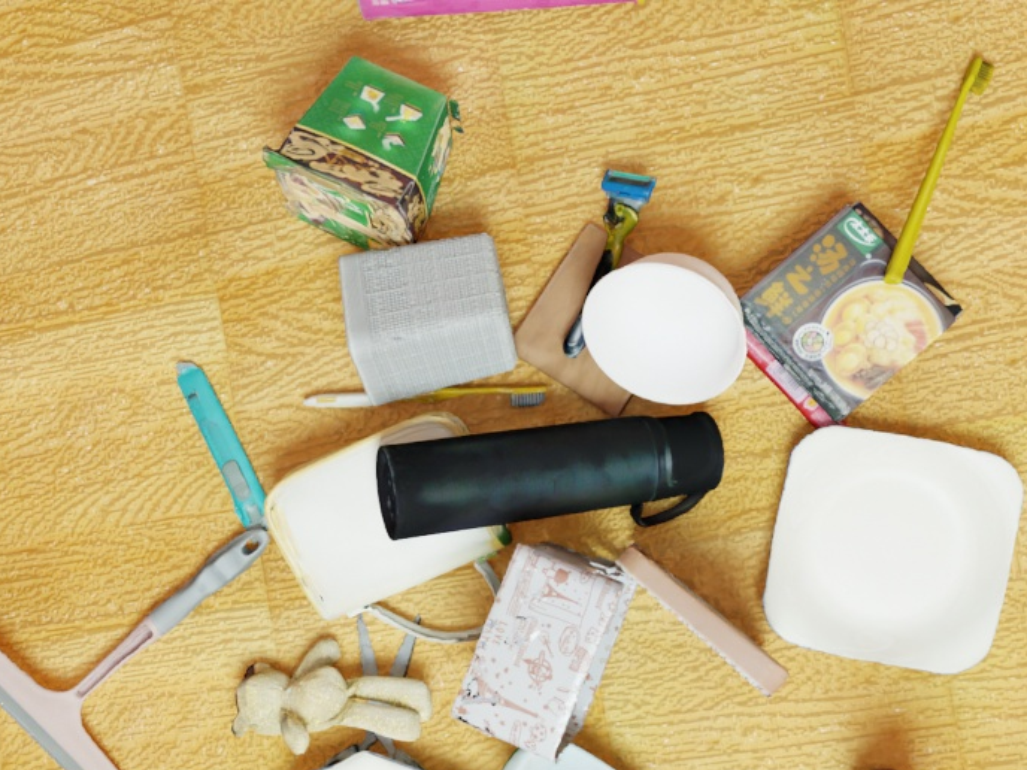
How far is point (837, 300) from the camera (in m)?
0.948
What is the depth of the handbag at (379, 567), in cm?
104.6
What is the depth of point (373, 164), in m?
0.966
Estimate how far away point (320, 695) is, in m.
1.015
